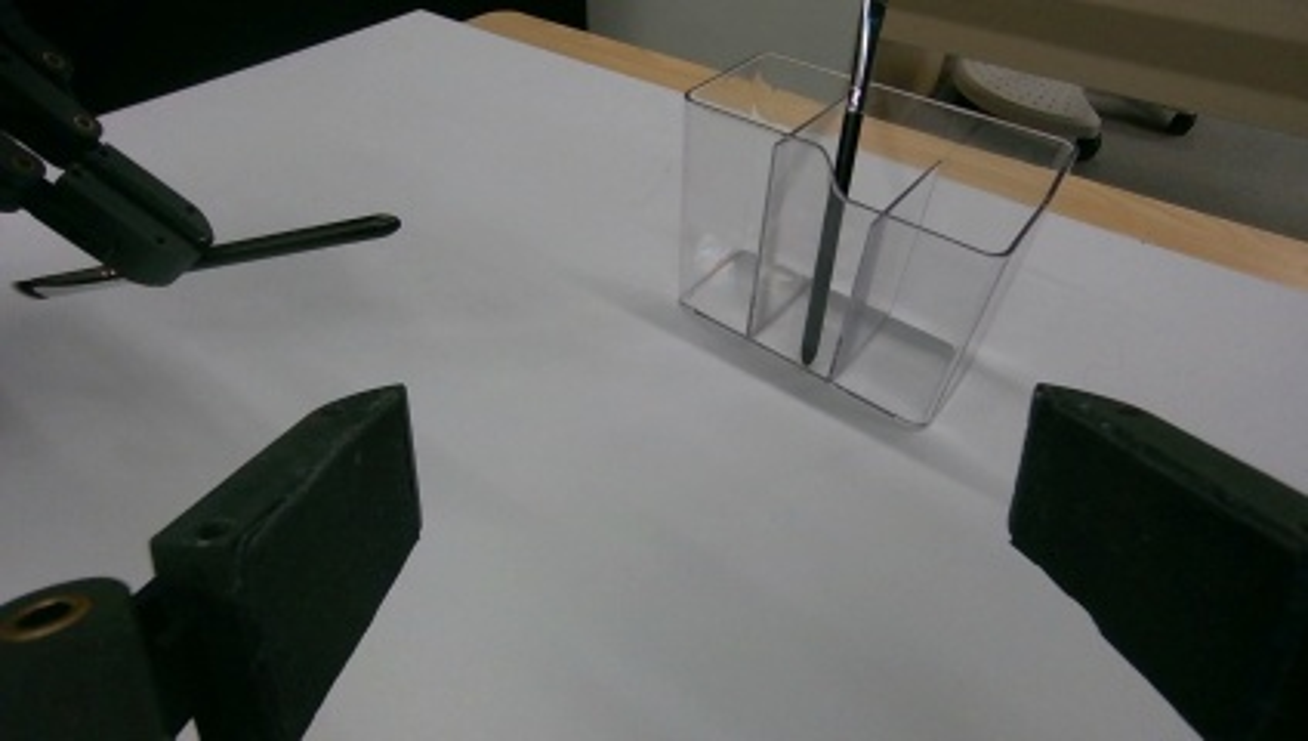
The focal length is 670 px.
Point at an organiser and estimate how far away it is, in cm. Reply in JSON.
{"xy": [954, 171], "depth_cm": 25.8}
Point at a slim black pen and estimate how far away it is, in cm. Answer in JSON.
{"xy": [859, 94], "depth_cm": 25.8}
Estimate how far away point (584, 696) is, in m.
0.196
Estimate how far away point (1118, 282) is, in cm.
33.6
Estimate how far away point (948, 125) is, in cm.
25.2
